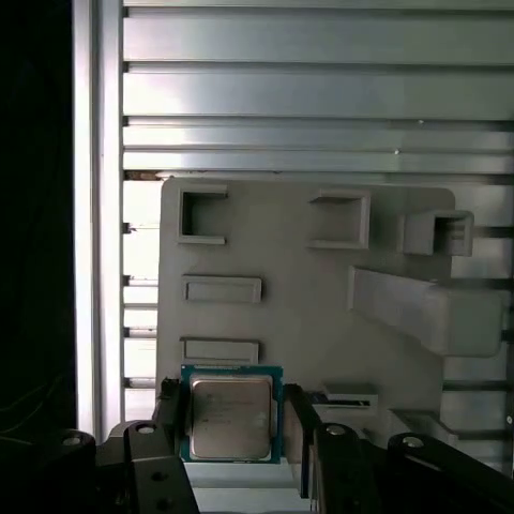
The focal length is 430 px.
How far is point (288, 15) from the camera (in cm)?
31.0
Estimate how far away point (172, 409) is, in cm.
13.2
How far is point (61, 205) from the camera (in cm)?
115.2
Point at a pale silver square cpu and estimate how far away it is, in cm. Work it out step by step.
Pixel: (232, 407)
Edge pixels: (231, 375), (231, 459)
Size in the image = 459 - 375 = 84 px
Actual size ≈ 3.2 cm
Depth = focal length · actual size / size in the image = 430 · 3.2 / 84 = 16.4 cm
